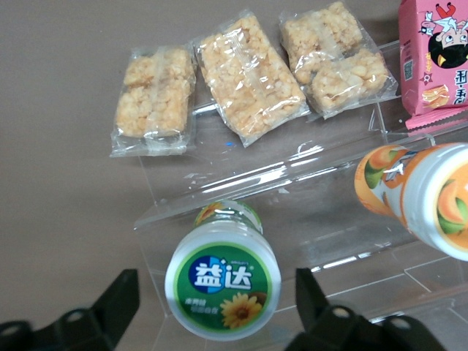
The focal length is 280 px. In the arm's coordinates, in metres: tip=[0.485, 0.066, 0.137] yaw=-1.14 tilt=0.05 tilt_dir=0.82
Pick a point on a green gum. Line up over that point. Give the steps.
Green gum: at (222, 278)
Where the gripper would land: (219, 272)
Offset right in the image ≈ 0.004 m
Offset up in the image ≈ 0.008 m (measured in the arm's xy plane; from this camera angle, the point appears below the landing spot)
Image right, in the arm's axes = (cos(yaw), sin(yaw)) = (cos(-1.14), sin(-1.14)) = (0.418, -0.909)
Image up, in the arm's axes = (-sin(yaw), cos(yaw)) = (0.909, 0.418)
Move = offset right * image right + offset up * image up = 0.004 * (0.418, -0.909) + 0.008 * (0.909, 0.418) = (0.009, 0.000) m
Target = tip + move = (0.485, 0.066) + (0.009, 0.000) = (0.494, 0.066) m
Length of the move = sqrt(0.009^2 + 0.000^2) = 0.009 m
Lined up before moving (within 0.02 m)? 0.009 < 0.02, so yes
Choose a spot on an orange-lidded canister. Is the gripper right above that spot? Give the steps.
Orange-lidded canister: at (428, 197)
Where the gripper would land: (219, 272)
Offset right in the image ≈ 0.098 m
Offset up in the image ≈ 0.043 m
Image right, in the arm's axes = (cos(yaw), sin(yaw)) = (cos(-1.14), sin(-1.14)) = (0.418, -0.909)
Image up, in the arm's axes = (-sin(yaw), cos(yaw)) = (0.909, 0.418)
Move = offset right * image right + offset up * image up = 0.098 * (0.418, -0.909) + 0.043 * (0.909, 0.418) = (0.080, -0.071) m
Target = tip + move = (0.485, 0.066) + (0.080, -0.071) = (0.565, -0.005) m
Length of the move = sqrt(0.080^2 + (-0.071)^2) = 0.107 m
Lined up (within 0.02 m)? 0.107 >= 0.02, so no
